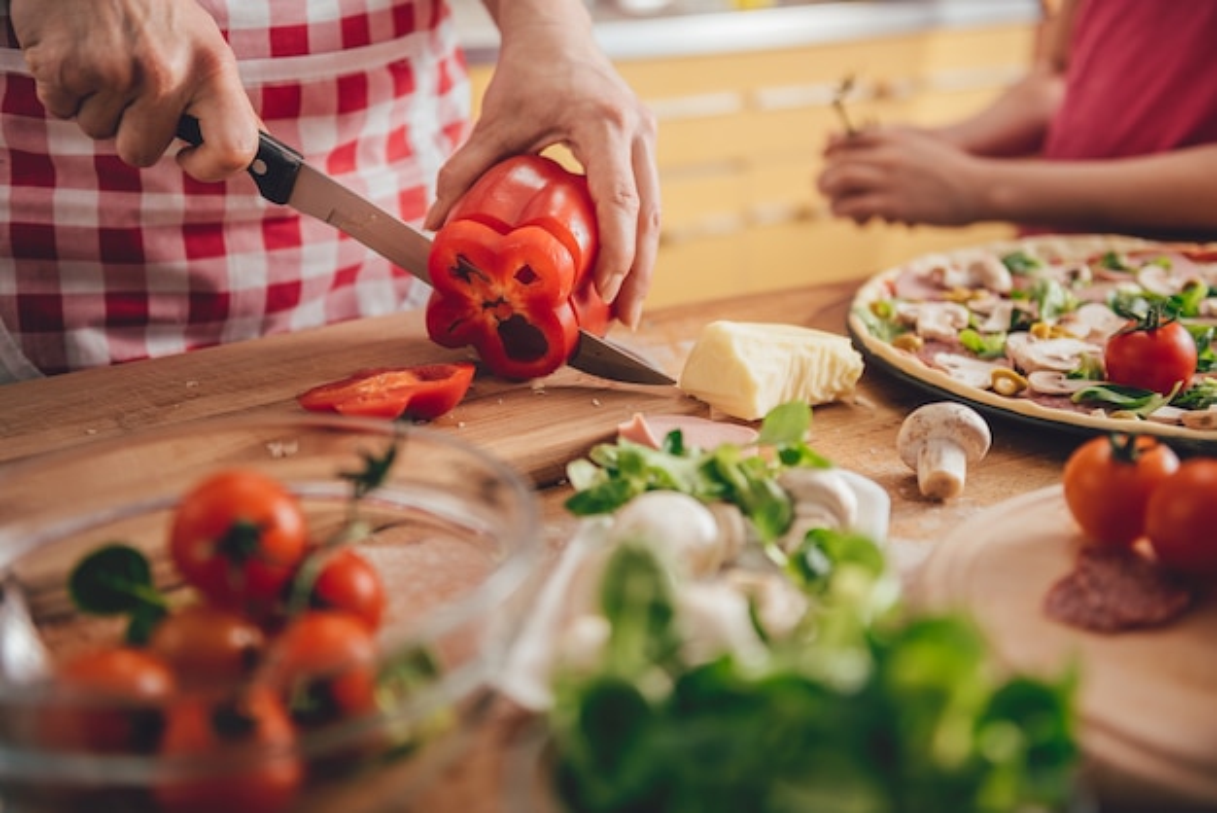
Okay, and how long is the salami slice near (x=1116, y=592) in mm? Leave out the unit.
48

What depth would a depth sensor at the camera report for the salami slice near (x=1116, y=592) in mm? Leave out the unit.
595

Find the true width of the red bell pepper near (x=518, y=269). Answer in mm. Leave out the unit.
96

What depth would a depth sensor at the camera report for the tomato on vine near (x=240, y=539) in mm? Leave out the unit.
547

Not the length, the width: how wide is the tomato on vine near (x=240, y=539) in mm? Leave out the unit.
41

